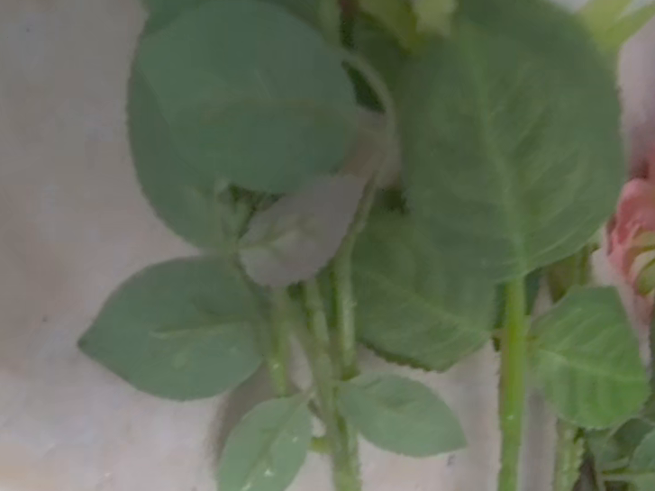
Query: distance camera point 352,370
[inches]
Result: Roughly 5.7in from the viewpoint.
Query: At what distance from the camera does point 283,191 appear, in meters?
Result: Maybe 0.115m.
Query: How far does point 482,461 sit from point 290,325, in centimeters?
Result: It comes to 8.9cm.
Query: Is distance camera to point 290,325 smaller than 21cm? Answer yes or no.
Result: Yes
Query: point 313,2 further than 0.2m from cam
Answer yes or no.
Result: No
